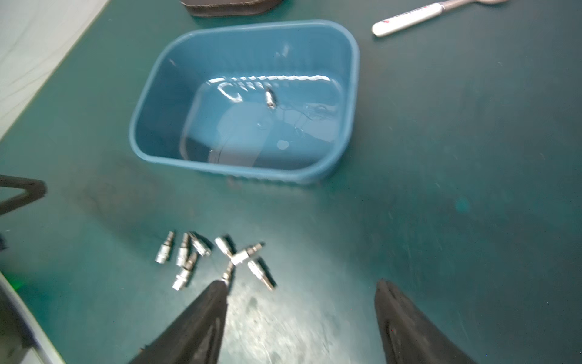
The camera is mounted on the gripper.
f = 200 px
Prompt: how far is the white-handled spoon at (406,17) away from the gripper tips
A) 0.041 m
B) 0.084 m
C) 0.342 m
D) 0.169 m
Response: C

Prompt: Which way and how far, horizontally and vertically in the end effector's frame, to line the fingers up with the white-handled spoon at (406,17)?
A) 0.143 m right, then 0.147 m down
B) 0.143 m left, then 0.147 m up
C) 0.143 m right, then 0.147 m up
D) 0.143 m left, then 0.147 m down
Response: C

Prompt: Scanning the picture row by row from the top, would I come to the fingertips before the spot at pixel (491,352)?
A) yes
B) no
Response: A

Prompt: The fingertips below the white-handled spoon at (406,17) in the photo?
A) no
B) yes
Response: B

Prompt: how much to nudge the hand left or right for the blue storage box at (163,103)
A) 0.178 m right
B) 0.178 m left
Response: B

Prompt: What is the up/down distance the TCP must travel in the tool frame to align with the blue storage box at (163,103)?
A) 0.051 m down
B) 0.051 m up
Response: B

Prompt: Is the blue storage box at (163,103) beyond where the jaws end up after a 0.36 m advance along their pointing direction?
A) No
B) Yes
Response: A

